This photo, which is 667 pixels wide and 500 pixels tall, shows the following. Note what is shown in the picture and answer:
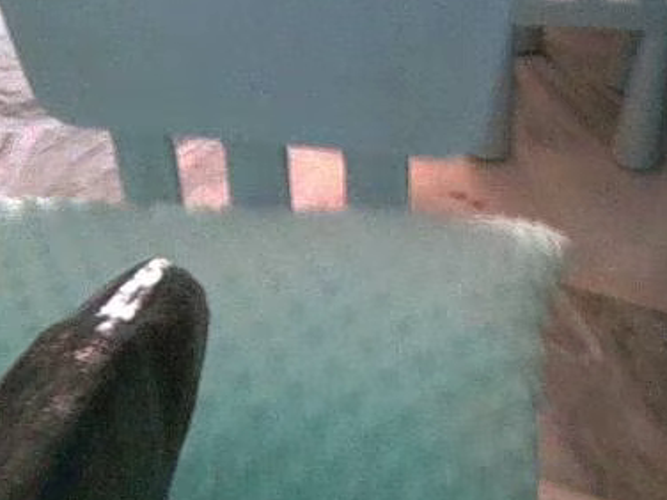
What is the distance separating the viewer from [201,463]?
1.138ft

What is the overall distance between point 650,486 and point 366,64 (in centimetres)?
61.5

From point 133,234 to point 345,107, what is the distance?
6.44 inches

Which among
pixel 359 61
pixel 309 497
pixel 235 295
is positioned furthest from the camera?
pixel 359 61

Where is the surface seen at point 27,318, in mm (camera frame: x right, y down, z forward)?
(-170, 39, 415)

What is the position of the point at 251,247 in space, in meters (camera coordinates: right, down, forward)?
(-0.048, -0.001, 0.435)

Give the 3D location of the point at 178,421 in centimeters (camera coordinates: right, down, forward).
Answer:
(-1.9, 2.2, 9.2)

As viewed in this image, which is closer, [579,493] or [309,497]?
[309,497]

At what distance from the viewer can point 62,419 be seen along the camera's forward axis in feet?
0.211

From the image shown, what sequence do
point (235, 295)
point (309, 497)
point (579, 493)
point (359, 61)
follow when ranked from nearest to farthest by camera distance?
point (309, 497), point (235, 295), point (359, 61), point (579, 493)

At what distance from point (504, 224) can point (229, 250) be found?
0.578ft

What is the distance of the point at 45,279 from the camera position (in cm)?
43.7

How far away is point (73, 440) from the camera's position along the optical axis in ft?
0.212

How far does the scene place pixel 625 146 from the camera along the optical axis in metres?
1.189

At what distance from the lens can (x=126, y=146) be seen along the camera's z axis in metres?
0.566

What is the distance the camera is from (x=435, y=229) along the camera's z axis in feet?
1.451

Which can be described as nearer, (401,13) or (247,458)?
(247,458)

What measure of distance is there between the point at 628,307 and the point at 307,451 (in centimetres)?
77.2

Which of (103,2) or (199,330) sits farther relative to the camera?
(103,2)

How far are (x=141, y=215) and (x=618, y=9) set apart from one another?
2.735 ft

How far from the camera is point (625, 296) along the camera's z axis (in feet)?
3.255

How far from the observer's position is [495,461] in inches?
13.00
